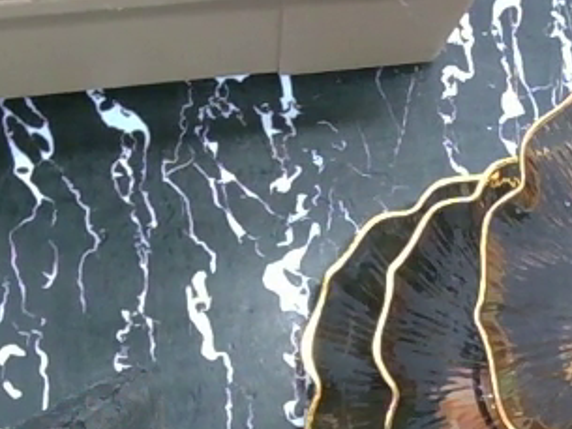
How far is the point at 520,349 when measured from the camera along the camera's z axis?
0.22 meters

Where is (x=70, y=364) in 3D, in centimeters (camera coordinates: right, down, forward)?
(-12.0, 8.6, 47.8)

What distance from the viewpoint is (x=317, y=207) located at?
506 mm

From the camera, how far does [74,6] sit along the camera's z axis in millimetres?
360

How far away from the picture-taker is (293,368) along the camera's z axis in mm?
480

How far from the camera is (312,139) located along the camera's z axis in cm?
51.6

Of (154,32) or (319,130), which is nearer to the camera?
(154,32)

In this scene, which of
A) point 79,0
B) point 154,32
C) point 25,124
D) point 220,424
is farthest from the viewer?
point 25,124

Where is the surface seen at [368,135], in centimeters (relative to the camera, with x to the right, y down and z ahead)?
(5.4, -4.9, 51.8)

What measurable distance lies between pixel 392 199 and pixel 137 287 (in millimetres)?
162

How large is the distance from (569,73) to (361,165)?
0.16 m

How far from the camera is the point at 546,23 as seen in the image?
0.54 meters

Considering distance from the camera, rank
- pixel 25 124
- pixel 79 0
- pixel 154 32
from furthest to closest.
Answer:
pixel 25 124
pixel 154 32
pixel 79 0

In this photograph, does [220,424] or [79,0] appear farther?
[220,424]

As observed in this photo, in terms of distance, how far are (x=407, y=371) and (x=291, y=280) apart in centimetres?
18.5

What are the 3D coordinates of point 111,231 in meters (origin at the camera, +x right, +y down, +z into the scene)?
(-0.099, 0.011, 0.498)

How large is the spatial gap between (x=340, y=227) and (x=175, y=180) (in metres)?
0.10

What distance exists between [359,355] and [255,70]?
18.6cm

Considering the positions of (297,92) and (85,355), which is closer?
(85,355)

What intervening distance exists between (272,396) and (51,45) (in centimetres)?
22.2

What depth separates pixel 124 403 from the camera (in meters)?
0.14

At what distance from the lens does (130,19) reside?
1.342 feet

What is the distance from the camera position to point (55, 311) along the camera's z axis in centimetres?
48.6
